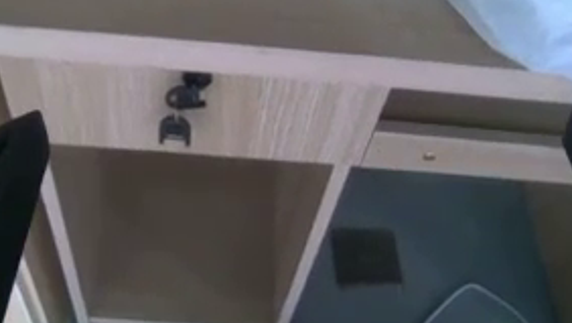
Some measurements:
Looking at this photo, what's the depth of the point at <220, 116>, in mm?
approx. 538 millimeters
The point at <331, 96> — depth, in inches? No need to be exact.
approx. 21 inches
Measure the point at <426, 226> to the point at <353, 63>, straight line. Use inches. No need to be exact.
approx. 31 inches
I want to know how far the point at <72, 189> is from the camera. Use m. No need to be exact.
approx. 0.71 meters
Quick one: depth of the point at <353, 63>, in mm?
approx. 480 millimeters
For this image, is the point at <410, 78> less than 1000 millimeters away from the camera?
yes
